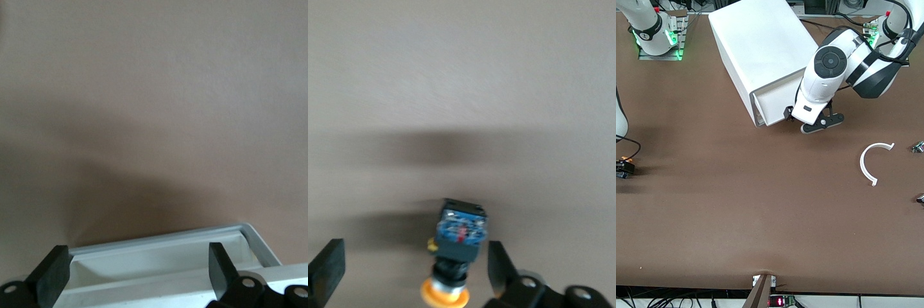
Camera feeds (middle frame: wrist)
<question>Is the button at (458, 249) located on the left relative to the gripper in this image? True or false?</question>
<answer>False</answer>
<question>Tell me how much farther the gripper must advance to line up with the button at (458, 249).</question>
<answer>About 2 cm</answer>
